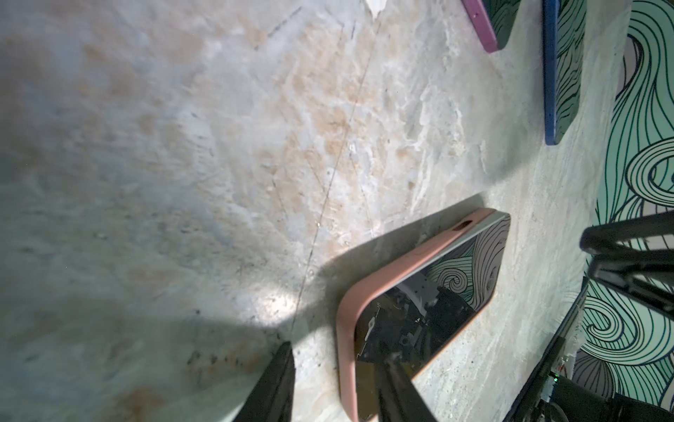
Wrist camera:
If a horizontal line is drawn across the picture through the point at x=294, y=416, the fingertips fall above it.
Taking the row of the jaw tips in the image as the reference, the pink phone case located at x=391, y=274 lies above it.
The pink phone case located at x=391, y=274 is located 40 mm from the end effector's fingertips.
